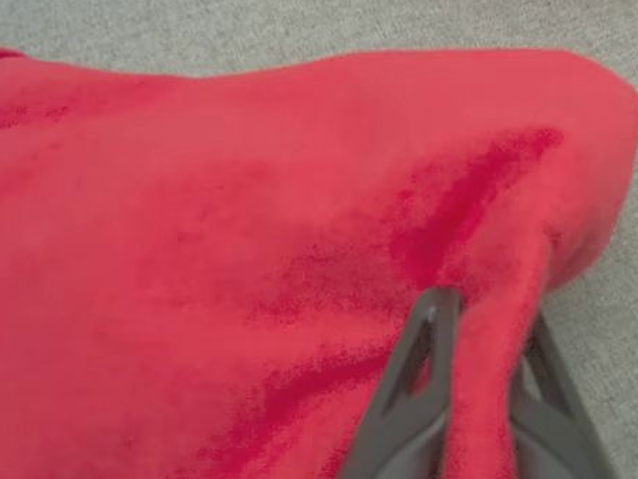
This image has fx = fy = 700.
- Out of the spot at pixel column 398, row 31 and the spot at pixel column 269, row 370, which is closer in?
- the spot at pixel column 269, row 370
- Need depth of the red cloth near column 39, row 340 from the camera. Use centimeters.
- 12.2cm
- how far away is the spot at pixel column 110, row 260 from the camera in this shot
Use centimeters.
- 12.3cm
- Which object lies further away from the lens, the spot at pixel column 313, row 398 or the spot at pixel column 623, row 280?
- the spot at pixel column 623, row 280
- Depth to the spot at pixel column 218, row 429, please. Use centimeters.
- 11.0cm
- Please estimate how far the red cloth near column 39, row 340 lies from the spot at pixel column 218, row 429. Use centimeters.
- 3.4cm
